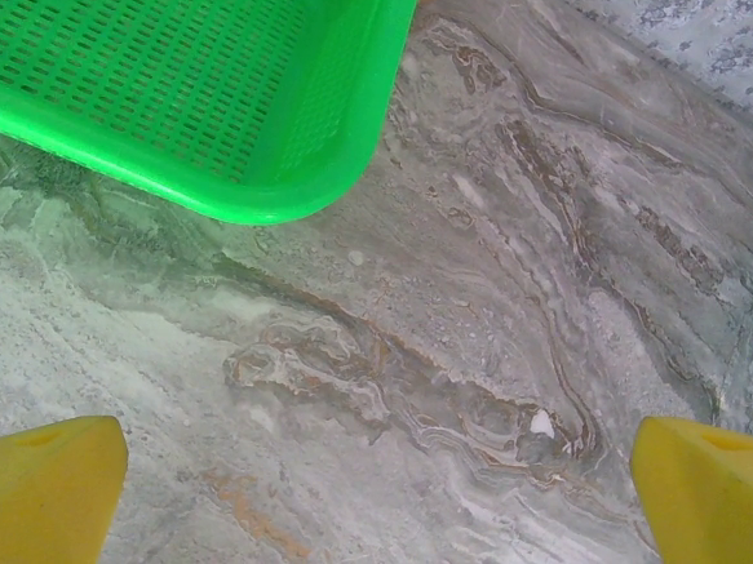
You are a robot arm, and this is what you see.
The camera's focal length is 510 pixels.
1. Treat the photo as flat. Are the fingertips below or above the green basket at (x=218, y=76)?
Below.
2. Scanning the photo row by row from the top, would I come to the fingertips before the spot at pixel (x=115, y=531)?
Yes.
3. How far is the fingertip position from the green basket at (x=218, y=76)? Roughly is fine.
Approximately 29 centimeters.
